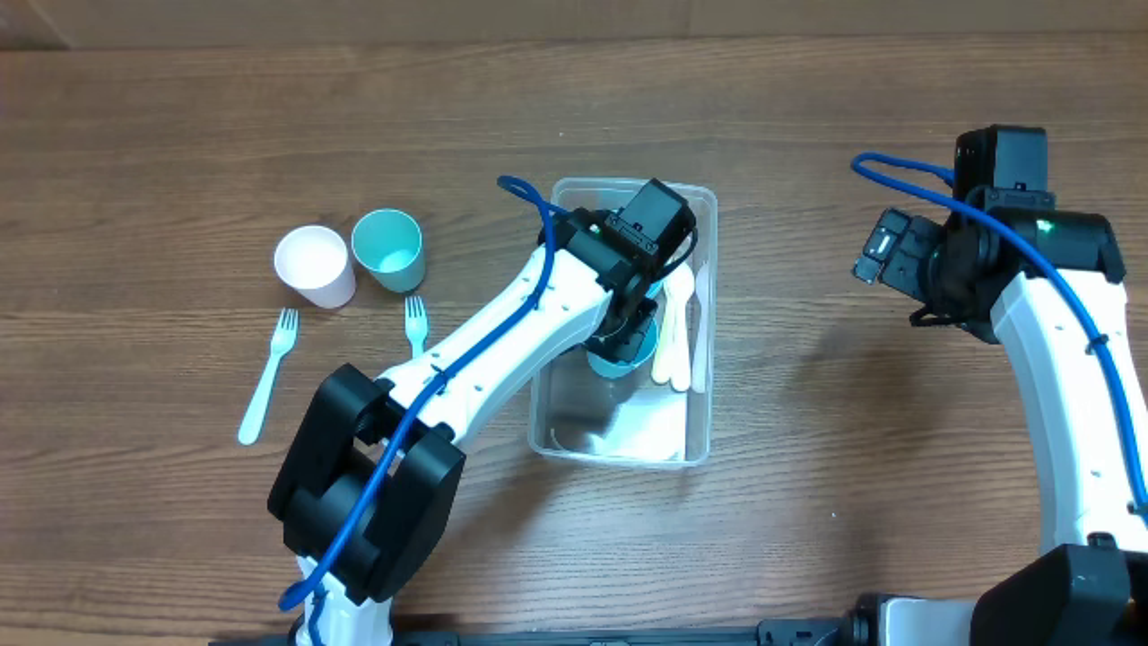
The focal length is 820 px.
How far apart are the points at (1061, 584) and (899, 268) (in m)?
0.351
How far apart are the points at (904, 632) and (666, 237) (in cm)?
36.5
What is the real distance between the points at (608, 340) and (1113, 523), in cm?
43.2
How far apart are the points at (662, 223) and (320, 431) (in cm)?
32.2
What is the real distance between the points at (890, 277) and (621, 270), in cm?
27.4
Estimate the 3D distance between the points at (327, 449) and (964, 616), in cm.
42.9
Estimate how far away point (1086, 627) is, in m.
0.409
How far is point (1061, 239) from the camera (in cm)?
52.0
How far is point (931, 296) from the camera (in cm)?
69.1
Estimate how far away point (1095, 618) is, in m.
0.405
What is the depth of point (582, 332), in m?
0.579
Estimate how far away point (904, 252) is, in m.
0.709
